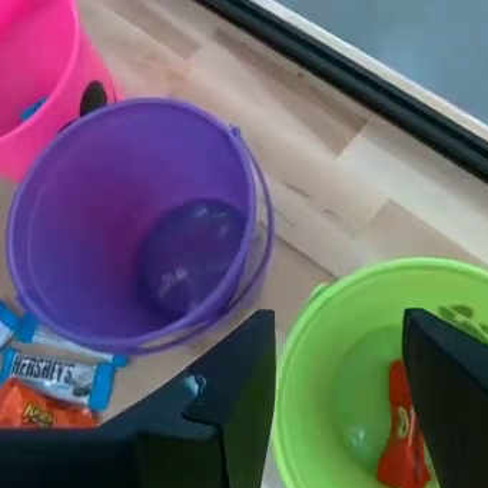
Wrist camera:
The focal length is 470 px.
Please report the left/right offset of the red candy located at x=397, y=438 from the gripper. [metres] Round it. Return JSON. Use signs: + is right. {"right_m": 0.05}
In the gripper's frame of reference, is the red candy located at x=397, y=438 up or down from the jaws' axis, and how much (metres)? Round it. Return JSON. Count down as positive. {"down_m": 0.16}
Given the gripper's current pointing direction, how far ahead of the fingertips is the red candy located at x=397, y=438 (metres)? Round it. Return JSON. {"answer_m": 0.15}
